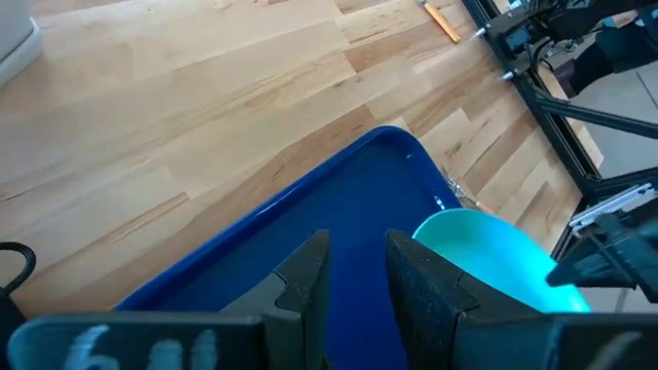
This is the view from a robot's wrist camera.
- Which is at a greater distance from the camera, the spot at (484,152) or the spot at (64,140)?
- the spot at (484,152)
- how far away is the spot at (438,43) from the camera in this shot
Round it. Don't use digits.
- sixty-two centimetres
- I'm trying to figure out if the spot at (374,84) or the spot at (79,76) is closer to the camera. Which?
- the spot at (79,76)
- Depth comparison between the spot at (458,147) and the spot at (131,296): which is farther?
- the spot at (458,147)
- What's the as-the-crow-flies distance from the spot at (131,296) to the spot at (79,76)? Round it. Don't use digits.
- twenty-two centimetres
